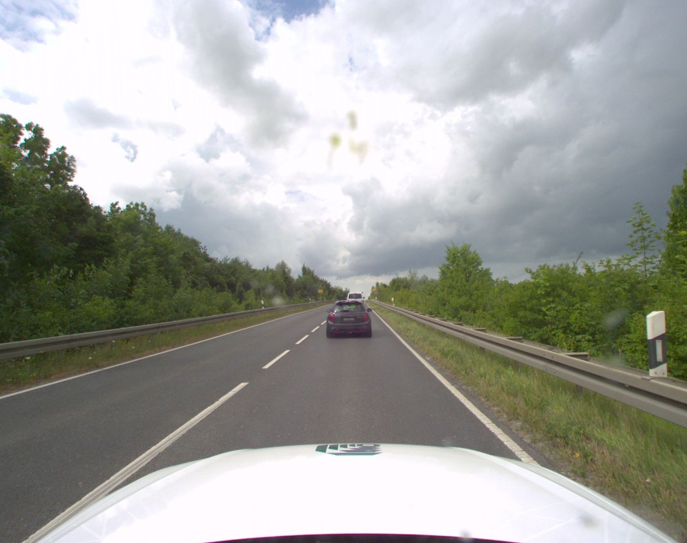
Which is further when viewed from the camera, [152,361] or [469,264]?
[469,264]

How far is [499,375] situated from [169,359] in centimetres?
824

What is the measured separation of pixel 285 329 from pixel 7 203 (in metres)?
12.0

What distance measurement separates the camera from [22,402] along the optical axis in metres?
5.98

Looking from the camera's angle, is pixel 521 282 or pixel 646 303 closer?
pixel 646 303

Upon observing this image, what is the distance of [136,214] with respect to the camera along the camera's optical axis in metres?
31.8

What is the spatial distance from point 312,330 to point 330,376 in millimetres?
10449

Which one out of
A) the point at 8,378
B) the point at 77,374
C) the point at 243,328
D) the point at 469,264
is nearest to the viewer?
the point at 8,378

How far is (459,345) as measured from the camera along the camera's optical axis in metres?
10.1

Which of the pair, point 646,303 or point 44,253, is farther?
point 44,253

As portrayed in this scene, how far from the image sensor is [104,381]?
7444 mm

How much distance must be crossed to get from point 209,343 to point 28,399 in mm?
7580

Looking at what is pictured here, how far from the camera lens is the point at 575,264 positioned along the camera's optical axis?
11.0m

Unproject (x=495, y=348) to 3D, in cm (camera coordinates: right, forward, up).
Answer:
(272, 699, -137)

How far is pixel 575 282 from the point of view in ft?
28.2

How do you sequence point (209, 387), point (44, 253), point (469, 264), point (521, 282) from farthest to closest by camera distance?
point (469, 264) > point (44, 253) > point (521, 282) > point (209, 387)

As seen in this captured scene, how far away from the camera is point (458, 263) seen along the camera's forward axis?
69.2 feet

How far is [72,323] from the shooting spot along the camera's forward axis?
39.9ft

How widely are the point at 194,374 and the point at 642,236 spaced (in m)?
9.16

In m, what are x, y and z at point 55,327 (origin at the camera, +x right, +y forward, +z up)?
(-8.49, 11.52, -1.64)

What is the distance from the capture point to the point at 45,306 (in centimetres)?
1177

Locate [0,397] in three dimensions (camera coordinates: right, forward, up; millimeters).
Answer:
(-5510, 6219, -2010)

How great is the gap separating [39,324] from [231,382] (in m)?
7.85
